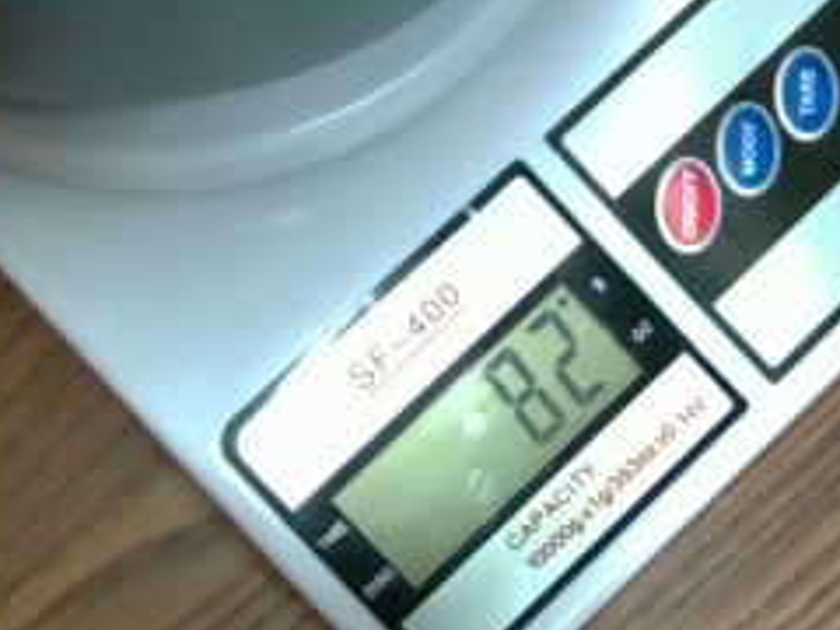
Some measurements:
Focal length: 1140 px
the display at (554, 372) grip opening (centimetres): 2.0
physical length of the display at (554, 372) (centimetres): 5.1
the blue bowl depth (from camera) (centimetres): 12.1
